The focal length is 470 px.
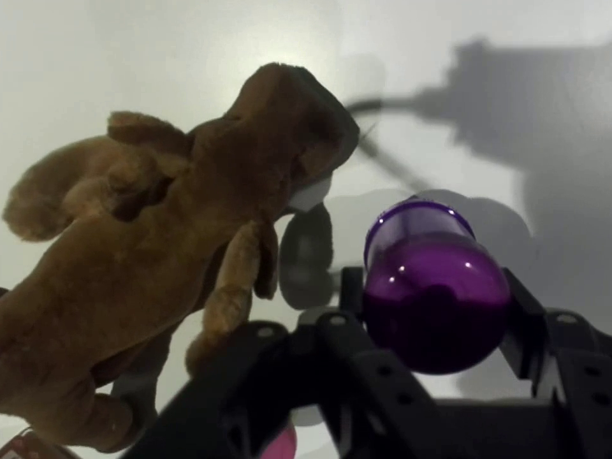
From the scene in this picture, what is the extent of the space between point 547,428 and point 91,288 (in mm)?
167

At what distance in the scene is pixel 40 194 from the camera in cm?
16.1

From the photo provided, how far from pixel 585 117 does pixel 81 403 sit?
25.6 centimetres

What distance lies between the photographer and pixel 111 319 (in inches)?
7.70

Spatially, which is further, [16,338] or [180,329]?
[180,329]

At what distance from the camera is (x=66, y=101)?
0.242m

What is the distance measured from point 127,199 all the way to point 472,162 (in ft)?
0.474

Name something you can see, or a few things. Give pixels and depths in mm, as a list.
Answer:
- shiny purple domed cup (441,271): 135 mm

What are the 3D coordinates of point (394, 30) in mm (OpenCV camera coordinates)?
(38, -86, 200)

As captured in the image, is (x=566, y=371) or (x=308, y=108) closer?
(x=566, y=371)

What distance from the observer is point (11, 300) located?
0.187 m

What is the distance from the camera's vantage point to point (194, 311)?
255mm

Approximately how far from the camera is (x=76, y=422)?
0.225 meters

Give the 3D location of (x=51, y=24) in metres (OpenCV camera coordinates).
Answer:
(-0.120, -0.097, 0.233)

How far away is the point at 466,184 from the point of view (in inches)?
8.29

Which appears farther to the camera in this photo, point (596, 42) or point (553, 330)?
point (596, 42)

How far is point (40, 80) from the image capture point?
24.2cm

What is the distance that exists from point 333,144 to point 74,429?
0.586ft
